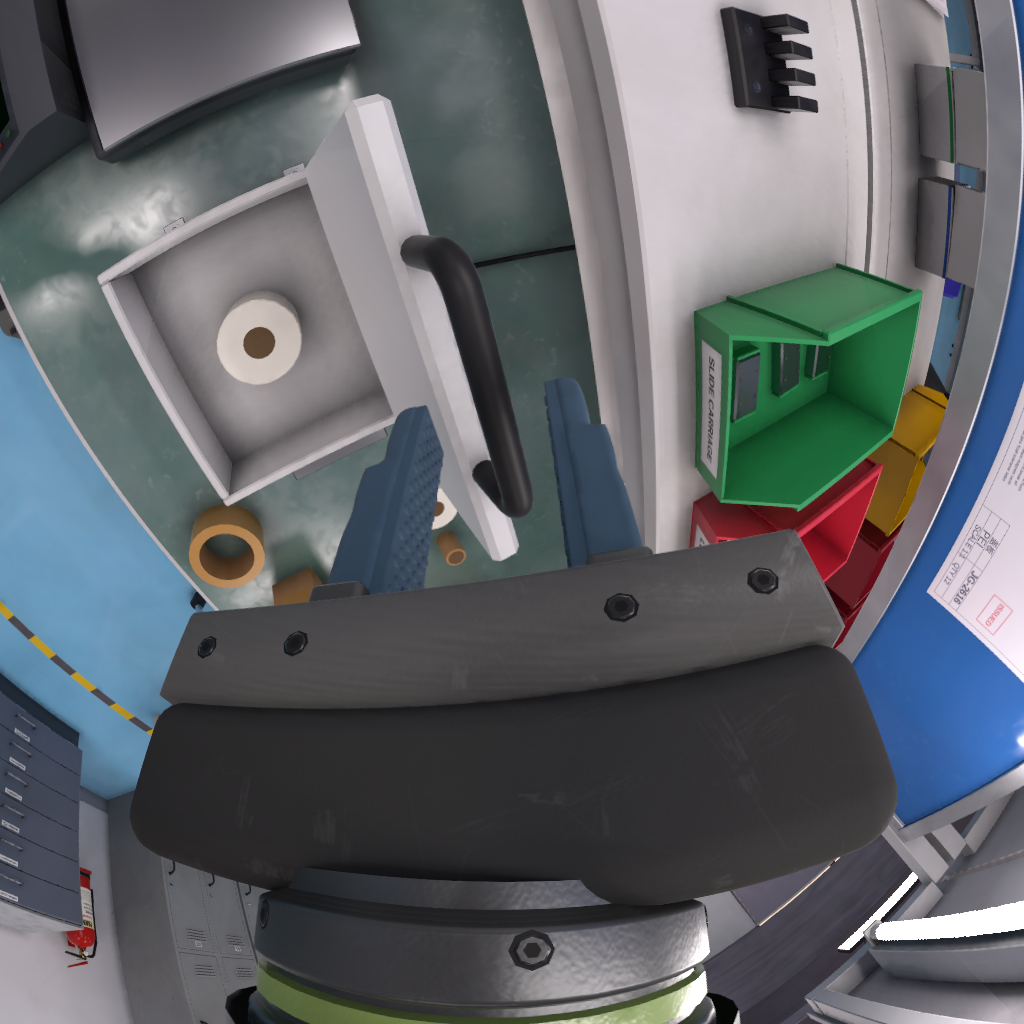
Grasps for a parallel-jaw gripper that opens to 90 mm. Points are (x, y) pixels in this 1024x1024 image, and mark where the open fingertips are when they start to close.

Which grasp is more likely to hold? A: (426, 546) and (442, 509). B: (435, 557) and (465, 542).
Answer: B

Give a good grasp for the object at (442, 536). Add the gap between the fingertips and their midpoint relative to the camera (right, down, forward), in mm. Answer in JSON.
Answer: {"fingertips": [[434, 553], [463, 536]], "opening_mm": 52, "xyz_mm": [-97, 51, 736]}

